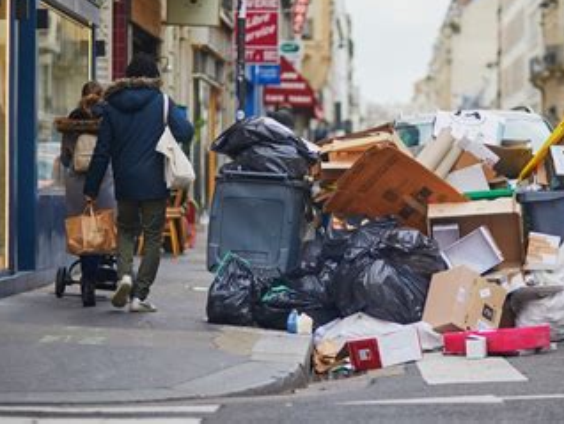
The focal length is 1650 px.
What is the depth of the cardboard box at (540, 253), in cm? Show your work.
Edge pixels: (542, 233), (542, 270)
Real size ≈ 27.7 cm
Size in the image = 270 − 233 = 37 px
Distance from the camera = focal length × real size / size in the image = 1650 × 27.7 / 37 = 1235.3 cm
